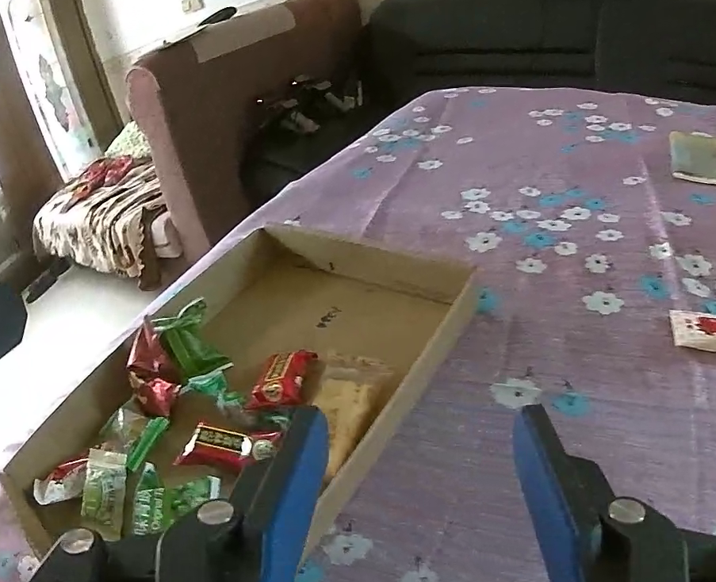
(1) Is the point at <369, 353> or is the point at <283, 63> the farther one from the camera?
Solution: the point at <283, 63>
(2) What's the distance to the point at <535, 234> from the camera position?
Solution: 37 centimetres
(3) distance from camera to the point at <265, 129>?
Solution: 144 centimetres
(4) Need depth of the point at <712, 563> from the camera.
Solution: 6 centimetres
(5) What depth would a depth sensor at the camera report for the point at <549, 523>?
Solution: 8 centimetres
